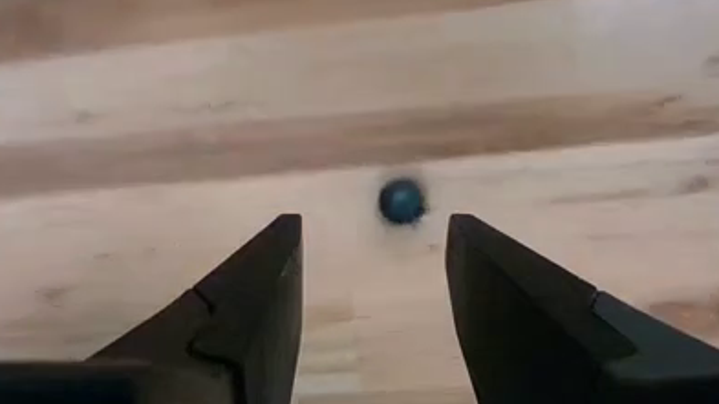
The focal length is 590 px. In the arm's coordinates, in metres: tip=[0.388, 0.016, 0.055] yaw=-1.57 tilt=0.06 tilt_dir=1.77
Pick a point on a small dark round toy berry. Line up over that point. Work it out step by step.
Small dark round toy berry: at (403, 192)
Going straight down, the gripper lands at: (379, 125)
Gap right in the image ≈ 0.007 m
Gap up in the image ≈ -0.018 m
Image right, in the arm's axes = (cos(yaw), sin(yaw)) = (cos(-1.57), sin(-1.57)) = (0.001, -1.000)
Image up, in the arm's axes = (-sin(yaw), cos(yaw)) = (1.000, 0.001)
Move = gap right × image right + gap up × image up = 0.007 × (0.001, -1.000) + (-0.018) × (1.000, 0.001) = (-0.018, -0.007) m
New position = tip + move = (0.388, 0.016) + (-0.018, -0.007) = (0.370, 0.009) m
Length of the move = √((-0.018)² + (-0.007)²) = 0.019 m
Already lined up (within 0.02 m)? 0.019 < 0.02, so yes
